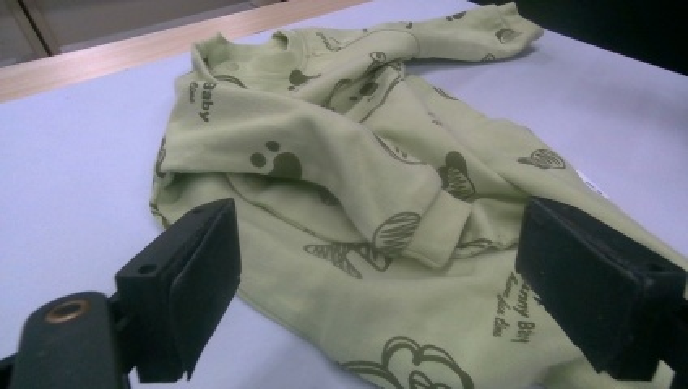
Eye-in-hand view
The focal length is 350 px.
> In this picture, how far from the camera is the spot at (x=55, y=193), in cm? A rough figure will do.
Close to 18 centimeters.
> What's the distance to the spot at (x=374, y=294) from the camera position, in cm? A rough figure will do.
Depth: 15 centimeters.
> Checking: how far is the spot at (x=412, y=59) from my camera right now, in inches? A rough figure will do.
Its depth is about 13 inches.
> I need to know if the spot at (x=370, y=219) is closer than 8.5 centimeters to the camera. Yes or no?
No.
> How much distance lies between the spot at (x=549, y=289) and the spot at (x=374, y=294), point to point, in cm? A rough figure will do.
Best guess: 8 centimeters.
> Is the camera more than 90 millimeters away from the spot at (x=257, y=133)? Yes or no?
Yes.
